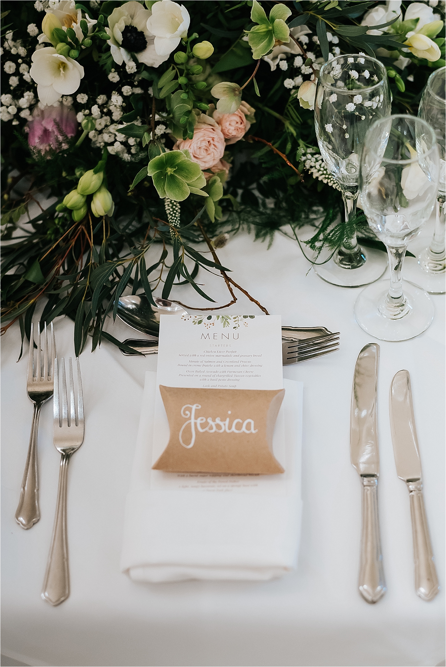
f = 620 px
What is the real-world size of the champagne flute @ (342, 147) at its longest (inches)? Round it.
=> About 8 inches.
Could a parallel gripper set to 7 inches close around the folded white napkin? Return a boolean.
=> True
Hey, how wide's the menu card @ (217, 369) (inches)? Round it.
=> About 4 inches.
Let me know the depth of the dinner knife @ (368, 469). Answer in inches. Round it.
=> About 19 inches.
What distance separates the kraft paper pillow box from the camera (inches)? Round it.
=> About 19 inches.
